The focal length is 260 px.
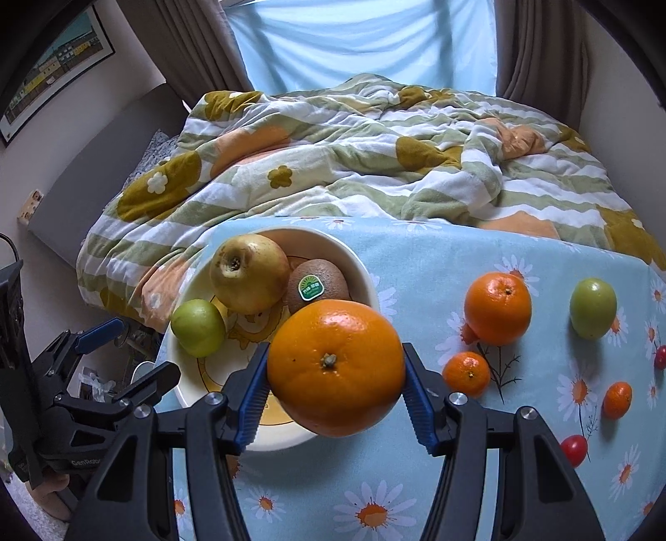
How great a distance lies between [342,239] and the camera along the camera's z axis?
264mm

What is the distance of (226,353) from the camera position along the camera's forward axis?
22.0 cm

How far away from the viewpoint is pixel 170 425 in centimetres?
6.1

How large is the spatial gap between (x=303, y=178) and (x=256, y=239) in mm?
451

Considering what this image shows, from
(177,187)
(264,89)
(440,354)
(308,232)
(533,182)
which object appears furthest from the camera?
(264,89)

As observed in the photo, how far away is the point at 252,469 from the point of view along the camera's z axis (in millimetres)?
169

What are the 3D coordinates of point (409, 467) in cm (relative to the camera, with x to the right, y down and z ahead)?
(5.7, 13.7, 14.9)

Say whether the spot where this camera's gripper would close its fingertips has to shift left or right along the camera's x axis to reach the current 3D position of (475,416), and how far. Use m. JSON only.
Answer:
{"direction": "right", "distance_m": 0.042}

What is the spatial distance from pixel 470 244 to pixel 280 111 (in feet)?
2.269

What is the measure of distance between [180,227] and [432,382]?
0.737 m

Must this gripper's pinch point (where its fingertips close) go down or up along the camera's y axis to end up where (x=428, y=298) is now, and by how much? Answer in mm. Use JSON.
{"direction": "up", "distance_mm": 24}

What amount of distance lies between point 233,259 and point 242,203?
1.624 feet

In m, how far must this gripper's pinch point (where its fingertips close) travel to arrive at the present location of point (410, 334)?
0.096

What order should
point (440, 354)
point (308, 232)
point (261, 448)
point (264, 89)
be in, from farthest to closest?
point (264, 89)
point (308, 232)
point (440, 354)
point (261, 448)

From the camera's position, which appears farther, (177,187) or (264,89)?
(264,89)

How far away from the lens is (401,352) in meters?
0.098

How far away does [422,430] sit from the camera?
0.235 ft

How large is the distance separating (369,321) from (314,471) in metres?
0.151

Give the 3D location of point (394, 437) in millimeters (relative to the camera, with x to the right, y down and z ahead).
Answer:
(46, 115, 164)

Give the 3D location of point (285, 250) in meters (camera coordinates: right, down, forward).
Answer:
(-0.046, -0.033, 0.243)

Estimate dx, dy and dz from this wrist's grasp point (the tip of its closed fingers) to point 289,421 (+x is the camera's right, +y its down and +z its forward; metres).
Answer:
(-0.035, 0.070, 0.047)

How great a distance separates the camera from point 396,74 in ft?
3.076

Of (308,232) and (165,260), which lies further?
(165,260)

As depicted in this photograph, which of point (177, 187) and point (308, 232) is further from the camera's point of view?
point (177, 187)

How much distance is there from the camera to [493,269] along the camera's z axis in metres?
0.209

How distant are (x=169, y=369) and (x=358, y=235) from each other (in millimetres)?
212

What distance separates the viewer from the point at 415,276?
225 mm
